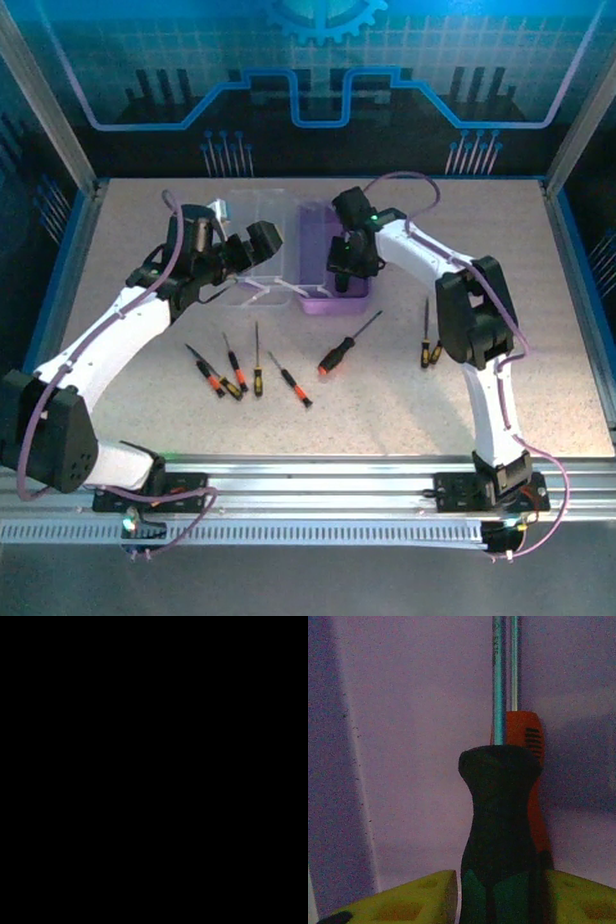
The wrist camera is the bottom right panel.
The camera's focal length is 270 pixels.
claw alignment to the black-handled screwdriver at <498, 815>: 0.1 centimeters left and 3.3 centimeters up
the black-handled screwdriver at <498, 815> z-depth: 7.2 centimeters
